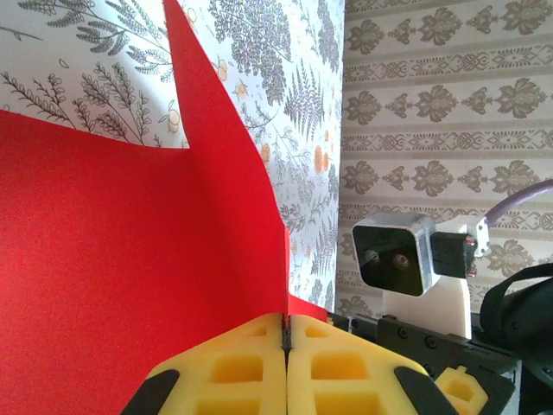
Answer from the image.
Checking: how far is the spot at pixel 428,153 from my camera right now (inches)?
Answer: 25.0 in
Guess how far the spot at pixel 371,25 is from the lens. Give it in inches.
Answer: 26.3 in
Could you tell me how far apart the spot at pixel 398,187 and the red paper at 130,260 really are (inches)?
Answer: 23.0 in
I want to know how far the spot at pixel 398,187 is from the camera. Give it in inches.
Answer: 25.9 in
